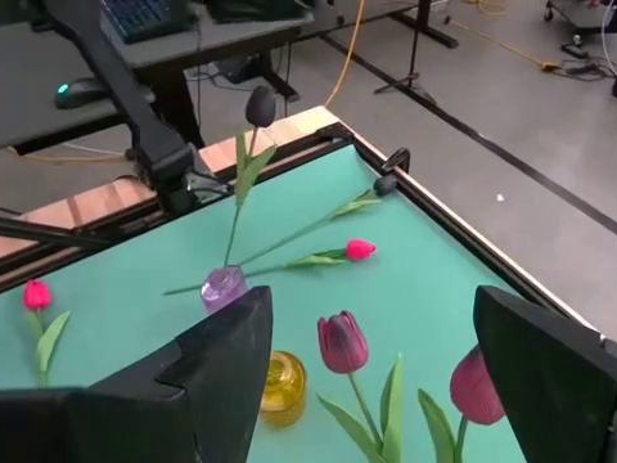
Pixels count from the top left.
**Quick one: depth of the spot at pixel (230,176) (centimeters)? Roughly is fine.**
Roughly 85cm

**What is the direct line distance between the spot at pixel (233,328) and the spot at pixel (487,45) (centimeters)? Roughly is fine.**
Roughly 357cm

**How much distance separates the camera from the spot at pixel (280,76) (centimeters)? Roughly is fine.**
Roughly 286cm

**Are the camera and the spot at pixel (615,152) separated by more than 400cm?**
No

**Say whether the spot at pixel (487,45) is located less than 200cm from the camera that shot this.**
No

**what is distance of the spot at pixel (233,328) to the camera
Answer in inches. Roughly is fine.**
Roughly 3in

